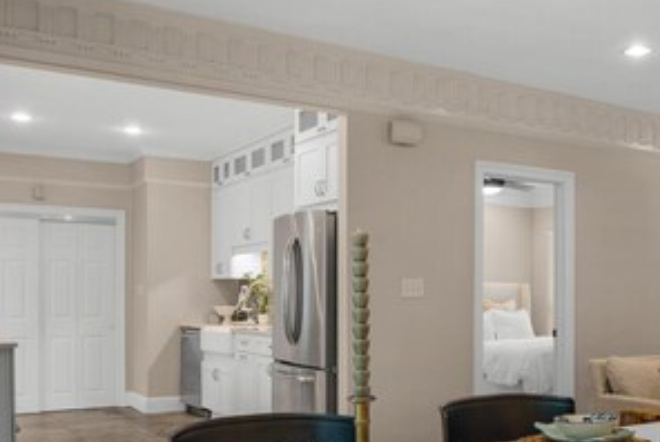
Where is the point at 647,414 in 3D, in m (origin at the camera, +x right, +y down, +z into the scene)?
(1.72, 1.04, 4.00)

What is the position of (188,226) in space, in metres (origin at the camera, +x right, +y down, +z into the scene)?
(-1.35, 0.07, 8.03)

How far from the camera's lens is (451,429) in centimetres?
219

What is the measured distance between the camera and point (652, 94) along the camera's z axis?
504 centimetres

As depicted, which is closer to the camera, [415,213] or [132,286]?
[415,213]

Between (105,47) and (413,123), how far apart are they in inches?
64.9

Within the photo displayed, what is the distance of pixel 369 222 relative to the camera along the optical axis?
14.4ft

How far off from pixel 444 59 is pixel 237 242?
349 cm

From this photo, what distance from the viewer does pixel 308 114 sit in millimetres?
5017

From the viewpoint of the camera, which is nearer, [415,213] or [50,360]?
[415,213]

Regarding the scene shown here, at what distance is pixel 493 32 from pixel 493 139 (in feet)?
3.39

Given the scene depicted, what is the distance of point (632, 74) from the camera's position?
4.60m

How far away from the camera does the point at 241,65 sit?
4114 millimetres

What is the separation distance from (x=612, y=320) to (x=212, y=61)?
10.4 ft

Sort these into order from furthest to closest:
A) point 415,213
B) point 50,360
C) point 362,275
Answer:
point 50,360 > point 415,213 > point 362,275

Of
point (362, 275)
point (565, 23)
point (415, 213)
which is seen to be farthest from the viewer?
point (415, 213)

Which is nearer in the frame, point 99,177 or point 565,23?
point 565,23

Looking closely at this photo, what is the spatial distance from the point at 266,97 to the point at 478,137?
55.5 inches

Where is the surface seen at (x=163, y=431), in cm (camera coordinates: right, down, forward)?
(-136, 176, 670)

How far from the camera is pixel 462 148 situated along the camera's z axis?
4.77 metres

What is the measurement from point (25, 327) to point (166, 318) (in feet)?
4.26

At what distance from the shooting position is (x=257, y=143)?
7146mm

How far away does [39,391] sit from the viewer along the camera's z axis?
26.0 feet
